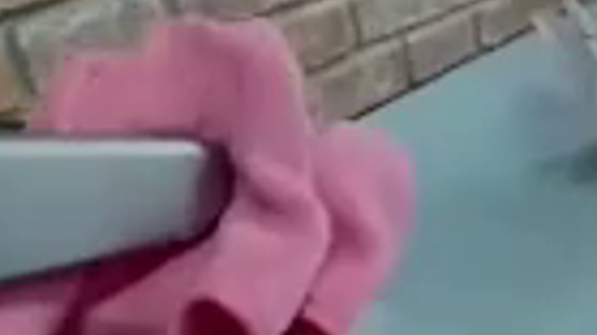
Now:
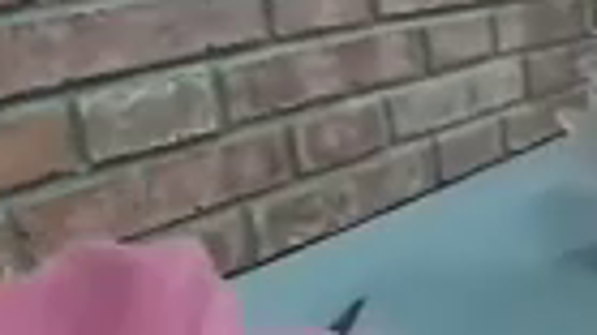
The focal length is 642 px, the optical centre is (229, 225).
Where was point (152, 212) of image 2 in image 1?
hidden
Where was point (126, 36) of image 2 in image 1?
out of view
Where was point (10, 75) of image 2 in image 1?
out of view
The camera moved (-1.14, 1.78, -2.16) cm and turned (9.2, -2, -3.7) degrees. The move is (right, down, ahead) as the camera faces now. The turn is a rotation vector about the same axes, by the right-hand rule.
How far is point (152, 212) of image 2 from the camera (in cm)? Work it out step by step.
Match in image 1: hidden, so can't triangulate
Estimated depth ≈ 48.3 cm
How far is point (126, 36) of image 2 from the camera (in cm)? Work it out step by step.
Match in image 1: out of view, so can't triangulate
Estimated depth ≈ 45.0 cm
